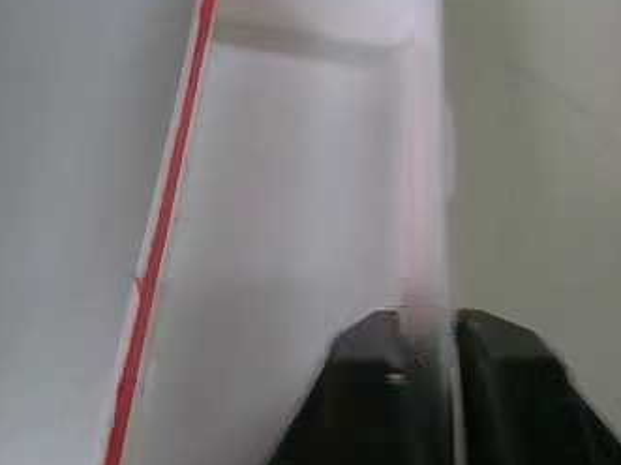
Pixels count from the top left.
Input: How distant is the point at (486, 351) from the point at (287, 19)? Measure in millimetres. Roughly is fine. Leave out the unit.
Output: 77
Input: How distant is the point at (552, 379) from the point at (34, 220)? Measure in millimetres. Roughly is fine. Leave out the unit.
Output: 76
Input: How distant is the point at (81, 51) from the point at (263, 452)? Measure in millimetres. Roughly is fine. Leave out the unit.
Output: 74
Input: Now determine: the point at (415, 317) or the point at (552, 379), which is farther from the camera?
Output: point at (415, 317)
Input: Which of the point at (486, 351) or the point at (287, 19) is the shorter distance from the camera?
Output: point at (486, 351)
Input: Checking: how far is the point at (263, 452) from my camera right now? Measure in millimetres. Roughly is fine. Leave out the unit.
Output: 94
Input: depth from camera for the point at (81, 51)
Measure in millimetres. Roughly is fine. Leave out the unit.
Output: 127
